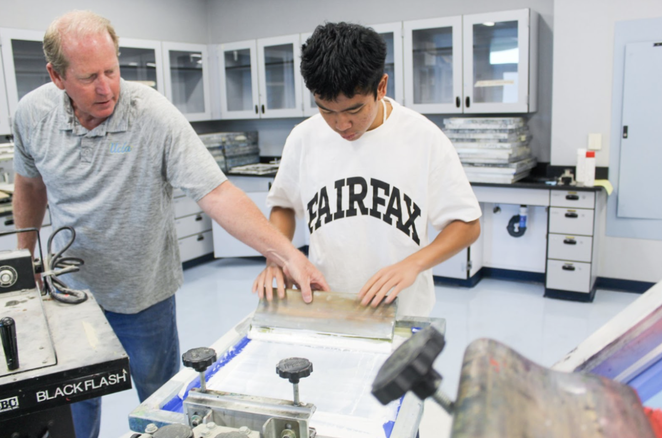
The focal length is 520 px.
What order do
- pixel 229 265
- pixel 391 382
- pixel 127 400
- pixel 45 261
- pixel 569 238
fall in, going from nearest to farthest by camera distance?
pixel 391 382 → pixel 45 261 → pixel 127 400 → pixel 569 238 → pixel 229 265

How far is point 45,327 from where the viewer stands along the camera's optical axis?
87cm

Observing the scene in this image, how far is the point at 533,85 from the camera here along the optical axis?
11.9 ft

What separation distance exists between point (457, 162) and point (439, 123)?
310 centimetres

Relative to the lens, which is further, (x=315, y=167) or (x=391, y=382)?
(x=315, y=167)

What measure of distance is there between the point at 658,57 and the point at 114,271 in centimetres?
333

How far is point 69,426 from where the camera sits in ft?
2.74

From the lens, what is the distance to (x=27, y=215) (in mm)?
1574

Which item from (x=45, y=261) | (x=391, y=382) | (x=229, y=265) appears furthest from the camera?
(x=229, y=265)

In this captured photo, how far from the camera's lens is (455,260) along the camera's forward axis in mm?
3707

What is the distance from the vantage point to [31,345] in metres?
0.81

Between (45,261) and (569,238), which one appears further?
(569,238)

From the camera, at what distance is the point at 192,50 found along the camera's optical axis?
15.0 feet

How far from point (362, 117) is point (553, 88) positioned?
9.38ft

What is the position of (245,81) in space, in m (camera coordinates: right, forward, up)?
(-0.79, 4.82, 1.27)

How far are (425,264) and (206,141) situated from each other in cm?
357

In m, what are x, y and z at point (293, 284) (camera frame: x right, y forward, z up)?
(-0.09, 1.30, -0.16)

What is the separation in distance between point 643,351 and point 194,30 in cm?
516

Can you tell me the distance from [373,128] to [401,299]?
439 mm

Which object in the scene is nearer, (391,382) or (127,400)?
(391,382)

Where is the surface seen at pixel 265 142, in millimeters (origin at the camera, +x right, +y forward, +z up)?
(-650, 5125, 750)

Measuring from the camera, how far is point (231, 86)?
190 inches

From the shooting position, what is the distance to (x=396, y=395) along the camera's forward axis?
366 millimetres
